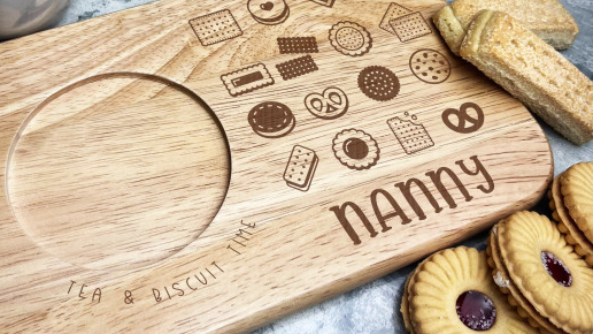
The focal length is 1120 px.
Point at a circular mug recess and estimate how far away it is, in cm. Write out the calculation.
Location: (117, 171)
Edges: (9, 196), (228, 147)
Size in the image = √((228 − 9)² + (196 − 147)²) = 224 px
Actual size ≈ 9.0 cm
Depth = focal length × actual size / size in the image = 1120 × 9.0 / 224 = 45.0 cm
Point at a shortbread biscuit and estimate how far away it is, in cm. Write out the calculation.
Location: (518, 8)
Edges: (433, 16), (576, 22)
Size in the image = √((576 − 433)² + (22 − 16)²) = 143 px
Actual size ≈ 6.5 cm
Depth = focal length × actual size / size in the image = 1120 × 6.5 / 143 = 50.9 cm
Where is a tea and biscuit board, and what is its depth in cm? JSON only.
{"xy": [220, 165], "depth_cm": 45.7}
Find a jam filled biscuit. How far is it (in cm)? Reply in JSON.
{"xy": [466, 319], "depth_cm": 42.3}
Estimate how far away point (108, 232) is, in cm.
43.6
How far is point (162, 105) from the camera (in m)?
0.472
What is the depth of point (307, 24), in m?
0.502
